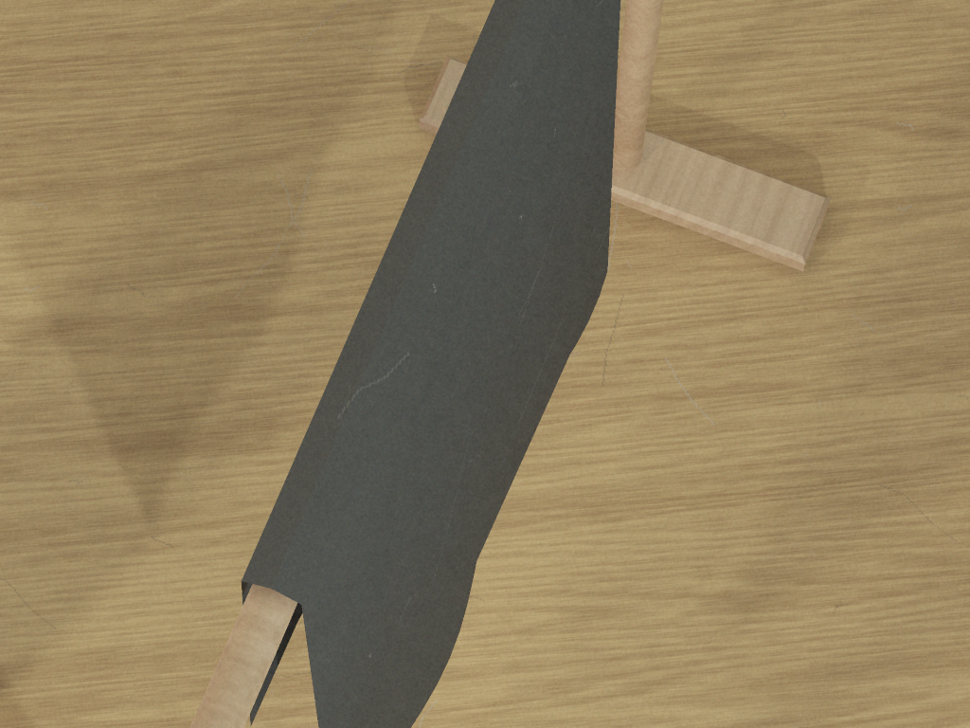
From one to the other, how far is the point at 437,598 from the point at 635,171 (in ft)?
0.93

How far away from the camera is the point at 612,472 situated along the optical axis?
1.42 meters

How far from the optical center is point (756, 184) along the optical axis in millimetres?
1449

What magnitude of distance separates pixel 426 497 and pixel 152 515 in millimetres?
312

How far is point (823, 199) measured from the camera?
4.747 ft

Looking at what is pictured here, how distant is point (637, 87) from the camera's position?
137.4 centimetres

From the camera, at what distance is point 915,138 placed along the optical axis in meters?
1.47

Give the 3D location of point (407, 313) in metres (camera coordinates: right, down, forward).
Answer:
(-0.021, -0.014, 1.000)

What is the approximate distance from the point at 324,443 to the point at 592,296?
356 millimetres

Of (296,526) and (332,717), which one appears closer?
(296,526)

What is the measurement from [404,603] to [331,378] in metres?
0.18

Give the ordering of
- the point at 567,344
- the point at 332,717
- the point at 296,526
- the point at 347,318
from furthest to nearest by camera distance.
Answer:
the point at 347,318 → the point at 567,344 → the point at 332,717 → the point at 296,526

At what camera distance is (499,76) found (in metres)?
1.02

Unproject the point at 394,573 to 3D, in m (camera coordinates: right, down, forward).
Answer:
(-0.027, 0.063, 1.121)

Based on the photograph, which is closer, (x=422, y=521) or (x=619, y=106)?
(x=422, y=521)

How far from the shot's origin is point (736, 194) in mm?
1447

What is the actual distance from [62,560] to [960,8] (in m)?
0.42

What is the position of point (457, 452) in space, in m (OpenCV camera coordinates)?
(-0.009, 0.027, 1.149)

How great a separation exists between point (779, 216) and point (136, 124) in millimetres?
253

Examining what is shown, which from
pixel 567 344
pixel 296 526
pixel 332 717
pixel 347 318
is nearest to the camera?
pixel 296 526

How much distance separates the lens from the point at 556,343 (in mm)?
1289

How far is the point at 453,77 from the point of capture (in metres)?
1.46
